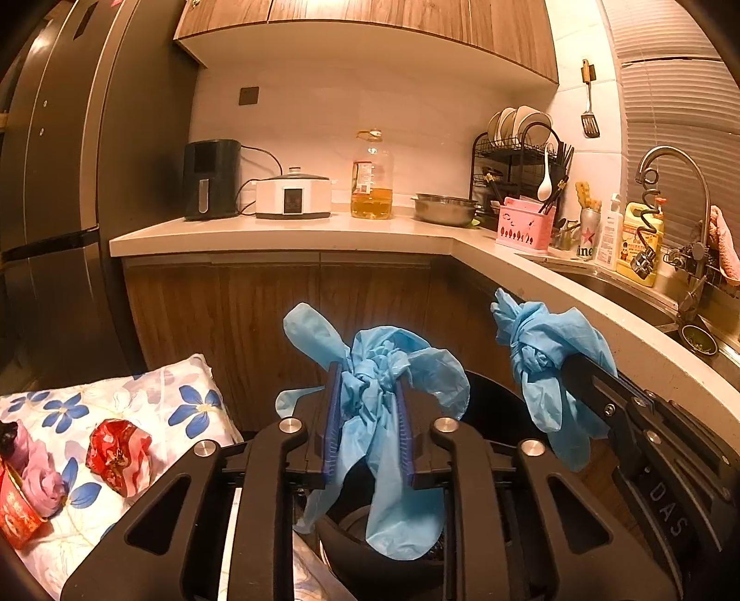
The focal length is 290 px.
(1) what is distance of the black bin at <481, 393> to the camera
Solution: 29.1cm
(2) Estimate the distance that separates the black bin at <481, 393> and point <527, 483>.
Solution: 26.0cm
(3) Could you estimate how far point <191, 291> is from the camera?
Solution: 67.6cm
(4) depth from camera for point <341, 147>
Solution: 108.9cm
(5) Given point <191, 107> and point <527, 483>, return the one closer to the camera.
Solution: point <527, 483>
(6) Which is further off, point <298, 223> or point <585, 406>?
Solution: point <298, 223>
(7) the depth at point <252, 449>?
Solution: 6.8cm
